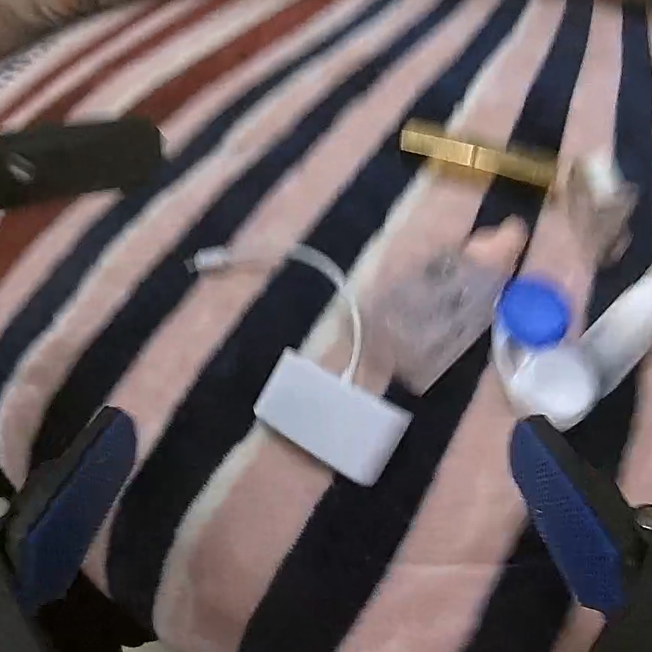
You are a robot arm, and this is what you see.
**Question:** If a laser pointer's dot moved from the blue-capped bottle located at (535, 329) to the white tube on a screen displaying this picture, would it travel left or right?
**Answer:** right

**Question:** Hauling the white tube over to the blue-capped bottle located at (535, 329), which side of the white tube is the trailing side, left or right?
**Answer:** right

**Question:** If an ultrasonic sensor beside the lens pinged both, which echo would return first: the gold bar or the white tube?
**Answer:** the white tube

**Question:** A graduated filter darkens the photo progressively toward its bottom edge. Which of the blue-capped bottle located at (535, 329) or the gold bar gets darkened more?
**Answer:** the blue-capped bottle

